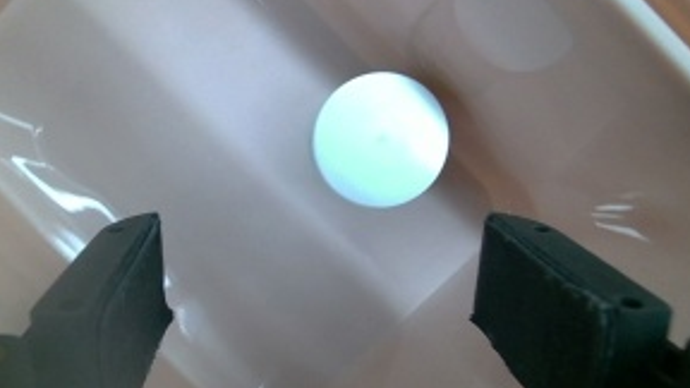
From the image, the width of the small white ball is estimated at 0.04 m.
